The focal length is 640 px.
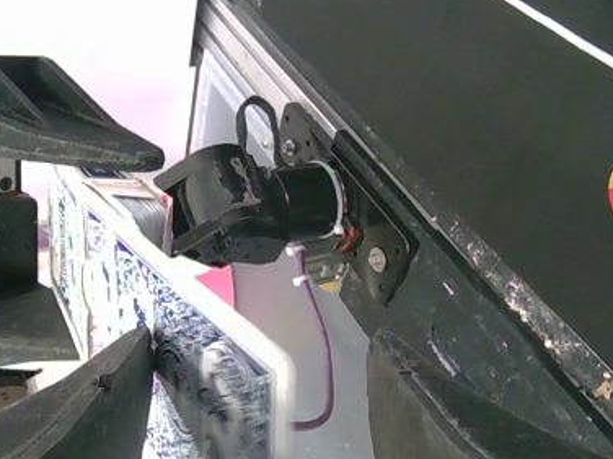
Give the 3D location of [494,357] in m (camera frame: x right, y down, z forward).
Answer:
(0.123, 0.084, 0.424)

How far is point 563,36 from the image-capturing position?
0.340 meters

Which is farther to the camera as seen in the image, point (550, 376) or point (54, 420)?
point (550, 376)

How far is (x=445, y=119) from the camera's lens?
0.422m

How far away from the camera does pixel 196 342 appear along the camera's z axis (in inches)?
4.92

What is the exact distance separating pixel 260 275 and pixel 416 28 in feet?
1.173

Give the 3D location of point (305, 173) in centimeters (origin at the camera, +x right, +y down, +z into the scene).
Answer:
(-0.1, -4.4, 51.0)

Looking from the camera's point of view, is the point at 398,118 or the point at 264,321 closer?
the point at 398,118

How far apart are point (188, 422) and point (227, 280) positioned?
652 mm

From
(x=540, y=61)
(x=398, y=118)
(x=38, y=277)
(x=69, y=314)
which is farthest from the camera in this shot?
(x=398, y=118)

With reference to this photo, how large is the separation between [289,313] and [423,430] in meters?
0.575

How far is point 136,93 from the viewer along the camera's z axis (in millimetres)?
756

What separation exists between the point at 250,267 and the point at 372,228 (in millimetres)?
256

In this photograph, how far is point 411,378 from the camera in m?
0.109

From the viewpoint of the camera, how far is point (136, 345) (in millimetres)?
127

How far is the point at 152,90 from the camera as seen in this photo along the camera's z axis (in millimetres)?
766

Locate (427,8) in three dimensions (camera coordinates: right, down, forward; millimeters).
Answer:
(77, -141, 420)

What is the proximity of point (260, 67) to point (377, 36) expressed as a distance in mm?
190

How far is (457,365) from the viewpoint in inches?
17.61

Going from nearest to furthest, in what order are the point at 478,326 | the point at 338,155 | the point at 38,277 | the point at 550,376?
the point at 38,277 → the point at 550,376 → the point at 478,326 → the point at 338,155

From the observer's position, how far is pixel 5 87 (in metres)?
0.216

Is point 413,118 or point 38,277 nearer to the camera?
point 38,277

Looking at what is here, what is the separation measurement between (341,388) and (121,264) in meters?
0.471
